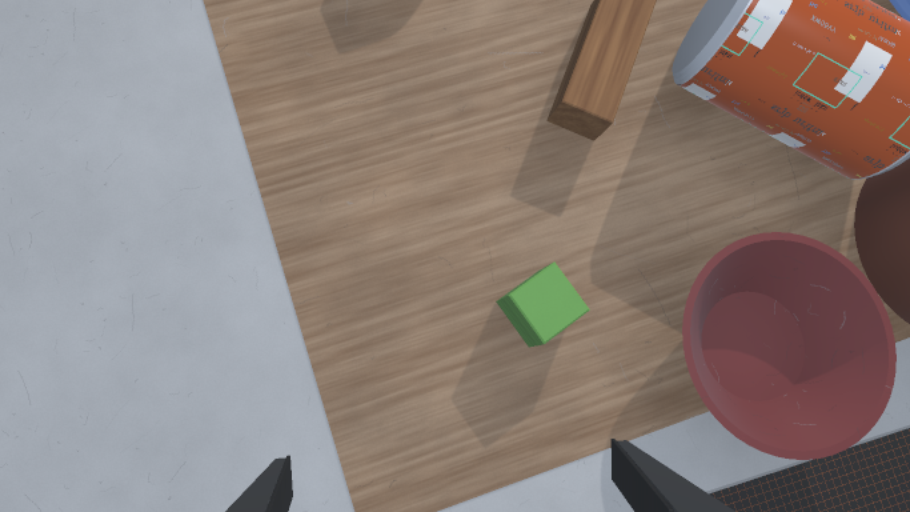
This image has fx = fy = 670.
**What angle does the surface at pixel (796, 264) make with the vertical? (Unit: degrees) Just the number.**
36

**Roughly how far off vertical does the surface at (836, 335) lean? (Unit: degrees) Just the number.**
36

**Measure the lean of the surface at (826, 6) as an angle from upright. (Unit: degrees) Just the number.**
87

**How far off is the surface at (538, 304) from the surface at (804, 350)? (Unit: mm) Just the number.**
145

